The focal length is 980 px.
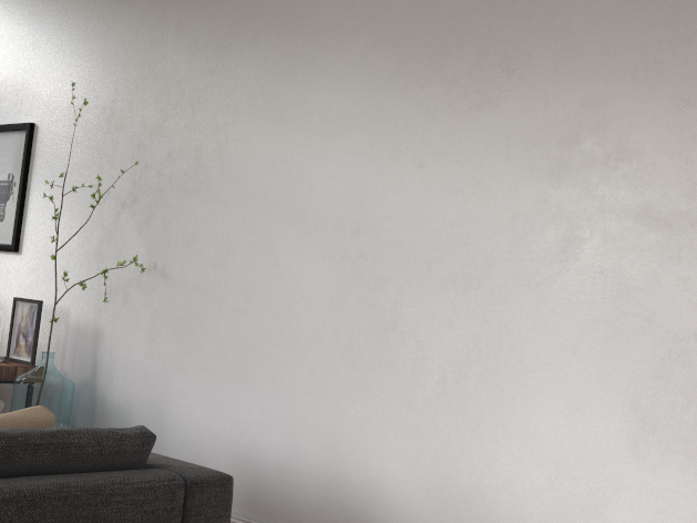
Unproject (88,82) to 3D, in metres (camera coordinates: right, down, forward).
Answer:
(-1.54, -1.06, 5.99)

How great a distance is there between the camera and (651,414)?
336cm

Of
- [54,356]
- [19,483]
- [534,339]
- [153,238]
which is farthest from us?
[54,356]

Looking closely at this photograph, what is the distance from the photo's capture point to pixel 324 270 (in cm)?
451

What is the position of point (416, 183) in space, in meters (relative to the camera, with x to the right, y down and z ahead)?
(0.29, -0.33, 4.20)

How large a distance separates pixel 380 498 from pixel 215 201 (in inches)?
71.0

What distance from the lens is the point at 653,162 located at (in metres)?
3.47

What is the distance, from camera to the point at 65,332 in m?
5.85

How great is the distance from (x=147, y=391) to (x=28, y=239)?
1.56m

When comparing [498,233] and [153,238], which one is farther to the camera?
[153,238]

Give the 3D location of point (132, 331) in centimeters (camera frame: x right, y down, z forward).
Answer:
(-116, 38, 543)

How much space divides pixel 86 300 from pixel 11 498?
2994mm

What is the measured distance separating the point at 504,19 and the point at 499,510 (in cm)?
196

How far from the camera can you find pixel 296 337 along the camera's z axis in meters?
4.59

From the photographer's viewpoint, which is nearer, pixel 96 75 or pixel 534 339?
pixel 534 339

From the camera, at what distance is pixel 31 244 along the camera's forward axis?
20.4 feet

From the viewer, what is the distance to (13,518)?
2.83 meters

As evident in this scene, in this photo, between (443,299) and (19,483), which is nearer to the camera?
(19,483)

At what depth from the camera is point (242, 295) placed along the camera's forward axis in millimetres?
4868

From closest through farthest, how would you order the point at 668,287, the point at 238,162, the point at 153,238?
the point at 668,287 → the point at 238,162 → the point at 153,238

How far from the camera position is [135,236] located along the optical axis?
18.1 ft

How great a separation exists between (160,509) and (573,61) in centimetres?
221

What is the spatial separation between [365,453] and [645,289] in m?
1.46
